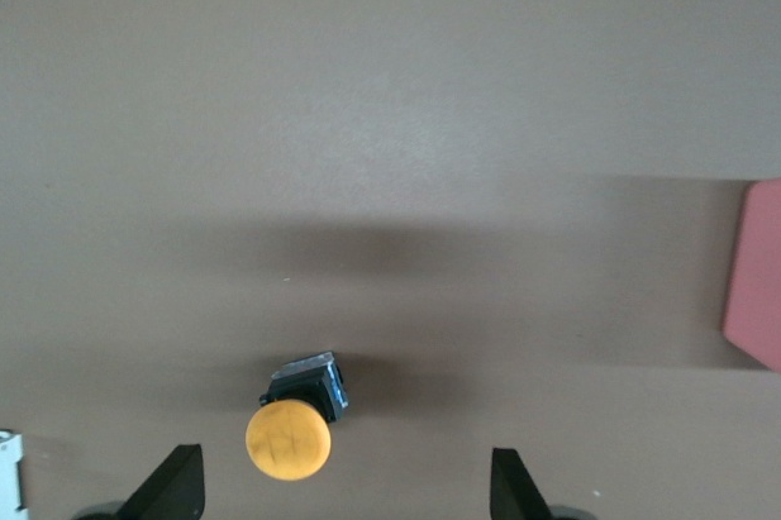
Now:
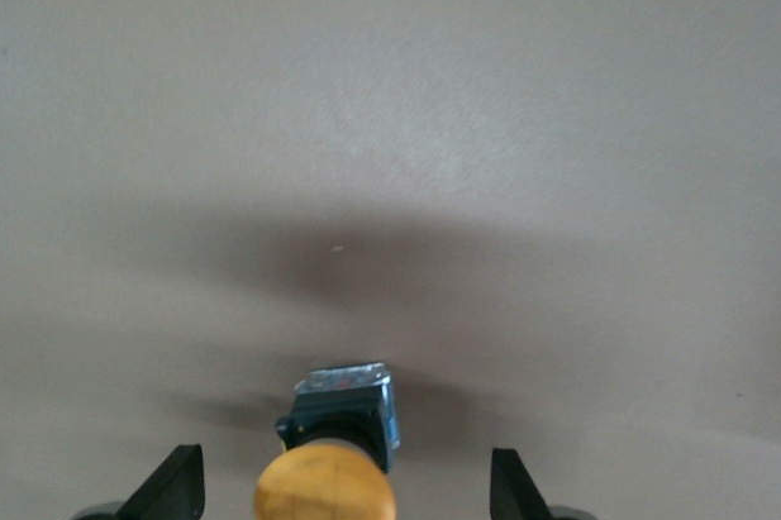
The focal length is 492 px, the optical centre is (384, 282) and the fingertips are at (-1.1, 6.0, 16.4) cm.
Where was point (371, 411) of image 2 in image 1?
[318, 382]
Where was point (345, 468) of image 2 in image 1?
[294, 411]
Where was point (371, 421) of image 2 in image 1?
[319, 389]
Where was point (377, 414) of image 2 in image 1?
[322, 383]
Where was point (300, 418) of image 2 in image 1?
[274, 392]
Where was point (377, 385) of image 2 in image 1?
[324, 365]
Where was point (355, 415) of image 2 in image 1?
[308, 386]
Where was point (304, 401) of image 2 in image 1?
[276, 382]
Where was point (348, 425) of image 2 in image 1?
[304, 392]
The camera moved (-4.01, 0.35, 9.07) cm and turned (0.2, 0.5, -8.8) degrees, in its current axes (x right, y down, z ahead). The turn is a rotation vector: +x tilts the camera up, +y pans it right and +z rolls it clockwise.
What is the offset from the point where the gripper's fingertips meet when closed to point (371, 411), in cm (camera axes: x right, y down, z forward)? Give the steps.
In image 1: (318, 382)
Lens distortion: small
With the camera's turn undone = (318, 382) rotated by (-0.2, -0.5, 8.8) degrees = (299, 372)
Shift in x = 299 - 371 = -72 px
Pixels from centre = 299 - 384 = -85 px
Depth = (focal length · move right - pixels from centre · move ahead) / shift = (492 · (-4.01) - (-85) · 9.07) / (-72) = (-1972.92 - (-770.95)) / (-72) = -1201.97 / (-72) = 16.7 cm
Right of the camera = (x - centre x) · depth / focal length = (371 - 384) · 16.7 / 492 = -0.4 cm
Down from the camera = (y - centre y) · depth / focal length = (411 - 282) · 16.7 / 492 = 4.4 cm
Offset = (right, down, depth) - fingertips = (-0.4, 4.4, 16.7) - (-1.1, 6.0, 16.4) = (0.7, -1.6, 0.3) cm
Between the fingers? maybe
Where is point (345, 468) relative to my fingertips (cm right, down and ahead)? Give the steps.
In image 1: (294, 411)
Lens distortion: small
With the camera's turn undone = (294, 411) rotated by (-0.2, -0.5, 8.8) degrees = (271, 397)
Shift in x = 271 - 345 = -74 px
Pixels from centre = 271 - 384 = -113 px
Depth = (focal length · move right - pixels from centre · move ahead) / shift = (492 · (-4.01) - (-113) · 9.07) / (-74) = (-1972.92 - (-1024.91)) / (-74) = -948.01 / (-74) = 12.8 cm
Right of the camera = (x - centre x) · depth / focal length = (345 - 384) · 12.8 / 492 = -1.0 cm
Down from the camera = (y - centre y) · depth / focal length = (468 - 282) · 12.8 / 492 = 4.8 cm
Offset = (right, down, depth) - fingertips = (-1.0, 4.8, 12.8) - (-1.1, 6.0, 16.4) = (0.1, -1.2, -3.6) cm
Between the fingers? maybe
